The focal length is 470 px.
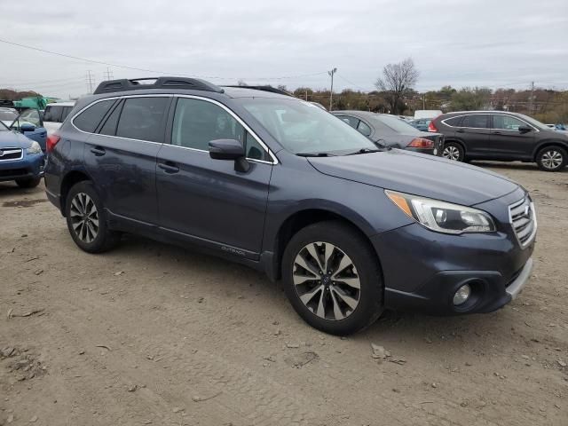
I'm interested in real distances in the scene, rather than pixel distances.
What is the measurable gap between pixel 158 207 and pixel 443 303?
98.7 inches

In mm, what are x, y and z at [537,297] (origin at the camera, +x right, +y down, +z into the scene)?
(2116, 708, 3959)

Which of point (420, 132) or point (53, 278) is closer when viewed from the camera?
point (53, 278)

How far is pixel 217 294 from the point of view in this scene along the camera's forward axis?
13.3 ft

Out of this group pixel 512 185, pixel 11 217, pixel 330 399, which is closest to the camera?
pixel 330 399

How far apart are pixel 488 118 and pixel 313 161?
1138 centimetres

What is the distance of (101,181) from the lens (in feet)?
15.2

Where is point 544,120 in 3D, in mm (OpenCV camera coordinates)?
(27134, -9661, 49375)

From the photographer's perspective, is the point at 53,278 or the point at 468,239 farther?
the point at 53,278

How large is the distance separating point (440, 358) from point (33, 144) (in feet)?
26.9

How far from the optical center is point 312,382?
279 cm

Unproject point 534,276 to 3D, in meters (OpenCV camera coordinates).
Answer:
(2.34, 0.59, 4.42)

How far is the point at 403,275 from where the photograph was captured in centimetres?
291

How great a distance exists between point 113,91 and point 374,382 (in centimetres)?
390

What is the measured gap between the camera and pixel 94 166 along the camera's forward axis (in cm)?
469

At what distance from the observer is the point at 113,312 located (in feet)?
12.0

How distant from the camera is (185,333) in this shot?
11.0 feet

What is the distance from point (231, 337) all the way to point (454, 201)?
5.75ft

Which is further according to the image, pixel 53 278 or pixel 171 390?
pixel 53 278

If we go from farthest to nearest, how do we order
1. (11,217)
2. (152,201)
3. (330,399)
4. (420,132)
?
(420,132), (11,217), (152,201), (330,399)

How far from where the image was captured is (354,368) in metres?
2.93

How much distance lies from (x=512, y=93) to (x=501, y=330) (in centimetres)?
6761

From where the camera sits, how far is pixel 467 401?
262 centimetres
